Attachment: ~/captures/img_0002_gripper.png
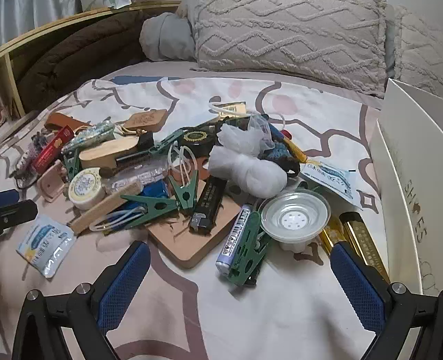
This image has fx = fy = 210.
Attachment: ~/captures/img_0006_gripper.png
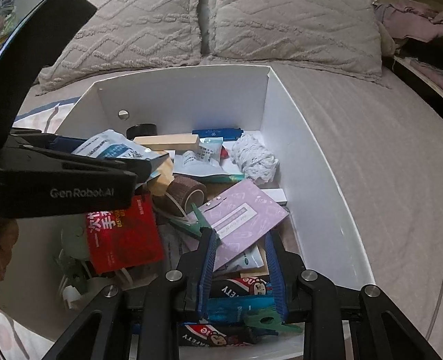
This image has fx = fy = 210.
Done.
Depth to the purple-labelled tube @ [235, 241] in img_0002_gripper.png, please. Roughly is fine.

About 156 mm

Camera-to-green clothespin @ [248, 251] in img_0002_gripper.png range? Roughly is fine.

About 139 mm

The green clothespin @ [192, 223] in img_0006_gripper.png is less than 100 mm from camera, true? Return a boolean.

False

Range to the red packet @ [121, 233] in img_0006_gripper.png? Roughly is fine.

About 162 mm

